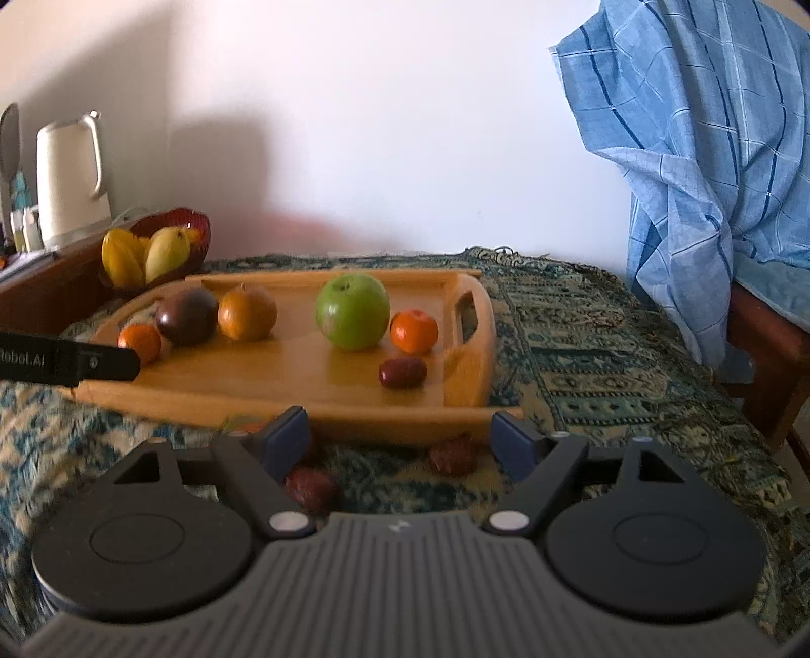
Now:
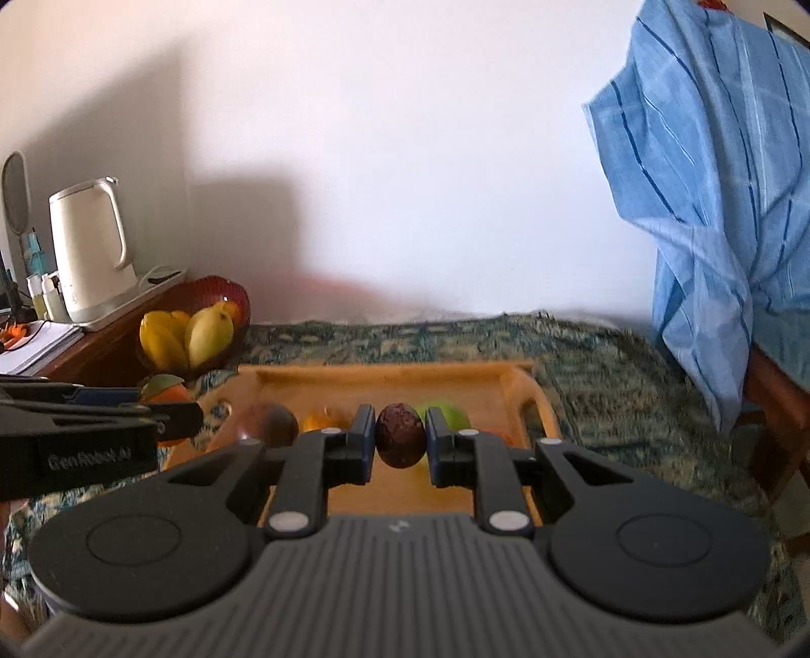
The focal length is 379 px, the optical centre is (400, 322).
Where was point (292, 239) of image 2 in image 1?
[260, 176]
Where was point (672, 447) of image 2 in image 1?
[639, 361]
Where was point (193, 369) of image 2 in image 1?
[146, 285]
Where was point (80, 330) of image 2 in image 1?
[50, 255]
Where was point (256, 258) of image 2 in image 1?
[226, 197]
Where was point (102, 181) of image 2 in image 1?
[86, 116]
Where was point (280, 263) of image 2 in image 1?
[248, 201]
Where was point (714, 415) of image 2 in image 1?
[694, 352]
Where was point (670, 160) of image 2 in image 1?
[641, 102]
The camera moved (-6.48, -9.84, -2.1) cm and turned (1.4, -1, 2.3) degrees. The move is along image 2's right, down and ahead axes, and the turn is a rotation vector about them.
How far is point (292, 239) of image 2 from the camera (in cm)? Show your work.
Match in image 1: (260, 176)
Lens distortion: too large to triangulate
Depth by eye ≈ 71.4 cm
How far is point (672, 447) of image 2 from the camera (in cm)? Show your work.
Match in image 1: (639, 361)
Lens distortion: too large to triangulate
Depth by eye ≈ 30.4 cm
